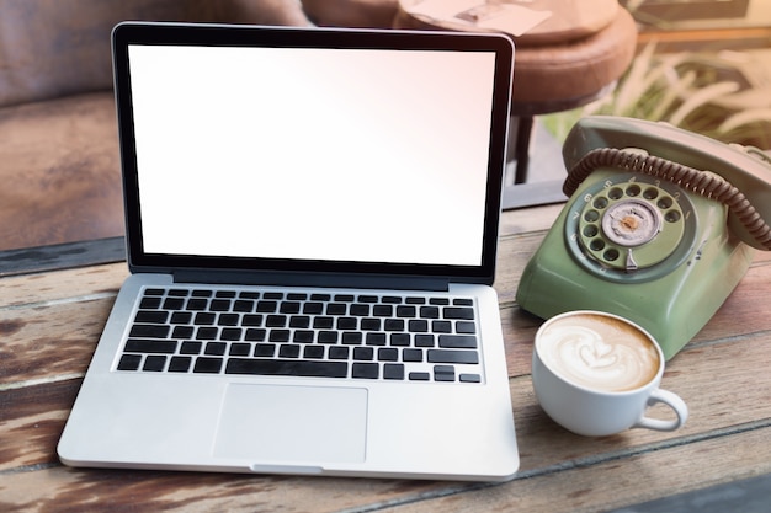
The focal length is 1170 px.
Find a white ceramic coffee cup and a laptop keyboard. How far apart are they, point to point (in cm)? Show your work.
White ceramic coffee cup: at (591, 372), depth ≈ 83.7 cm
Laptop keyboard: at (304, 335), depth ≈ 92.4 cm
Offset in the image plane ≈ 21.3 cm
Depth offset = 92.4 - 83.7 = 8.7 cm
Straight-line distance = √(offset in the image plane² + depth offset²) = √(21.3² + 8.7²) = 23.0 cm
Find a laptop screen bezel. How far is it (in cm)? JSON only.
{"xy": [308, 41], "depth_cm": 90.8}
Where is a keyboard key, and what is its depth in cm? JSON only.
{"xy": [287, 368], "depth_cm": 89.4}
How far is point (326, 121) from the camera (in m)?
0.931
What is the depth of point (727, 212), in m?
0.959
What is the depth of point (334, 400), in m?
0.871
